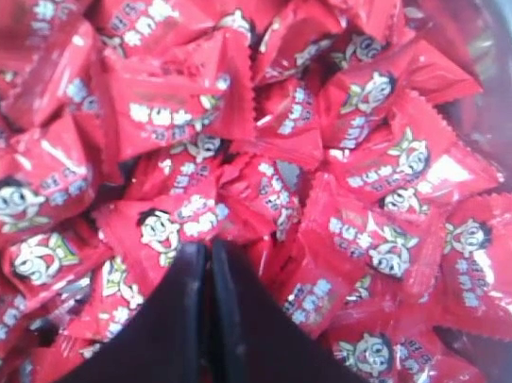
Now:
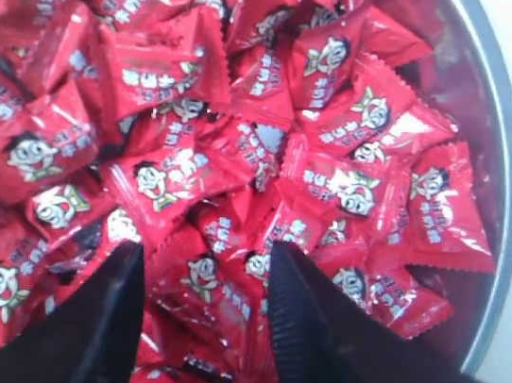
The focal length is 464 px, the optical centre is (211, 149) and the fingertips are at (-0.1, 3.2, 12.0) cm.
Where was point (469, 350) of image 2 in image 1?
out of view
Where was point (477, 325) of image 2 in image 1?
out of view
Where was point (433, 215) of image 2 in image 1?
[471, 275]
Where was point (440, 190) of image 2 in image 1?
[480, 246]
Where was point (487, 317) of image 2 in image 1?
out of view
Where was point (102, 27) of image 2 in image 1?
[108, 53]
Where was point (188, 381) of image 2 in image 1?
out of view
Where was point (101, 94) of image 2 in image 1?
[103, 131]
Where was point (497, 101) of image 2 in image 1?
out of view
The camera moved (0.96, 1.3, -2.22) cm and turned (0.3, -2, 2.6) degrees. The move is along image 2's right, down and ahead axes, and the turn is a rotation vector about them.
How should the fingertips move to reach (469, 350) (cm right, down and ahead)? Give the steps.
Same point in image 1: out of view, so can't triangulate
Depth: about 16.5 cm
Right of the camera: about 9.0 cm
Down from the camera: about 7.1 cm
From the fingertips = (right, down, depth) - fingertips = (9.0, 7.1, 16.5) - (-0.1, 3.2, 12.0) = (9.1, 3.9, 4.5) cm
Between the fingers? no
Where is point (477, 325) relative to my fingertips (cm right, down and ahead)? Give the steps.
Same point in image 1: out of view, so can't triangulate
Depth: about 16.5 cm
Right of the camera: about 9.3 cm
Down from the camera: about 6.2 cm
From the fingertips = (right, down, depth) - fingertips = (9.3, 6.2, 16.5) - (-0.1, 3.2, 12.0) = (9.4, 3.0, 4.5) cm
Between the fingers? no
